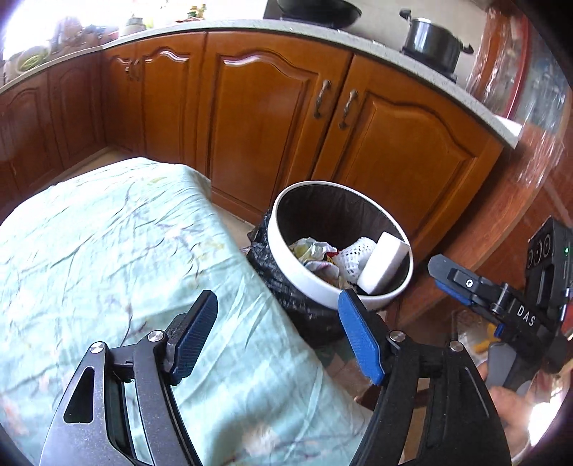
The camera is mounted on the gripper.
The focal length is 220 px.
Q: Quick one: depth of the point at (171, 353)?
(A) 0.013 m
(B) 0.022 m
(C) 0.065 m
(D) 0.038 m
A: C
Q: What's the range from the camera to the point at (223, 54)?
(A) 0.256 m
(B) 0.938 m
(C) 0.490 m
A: C
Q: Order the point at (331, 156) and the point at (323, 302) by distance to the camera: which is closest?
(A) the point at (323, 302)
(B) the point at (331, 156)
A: A
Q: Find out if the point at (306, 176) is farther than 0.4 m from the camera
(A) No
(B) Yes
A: B
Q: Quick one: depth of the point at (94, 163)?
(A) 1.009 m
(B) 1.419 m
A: A
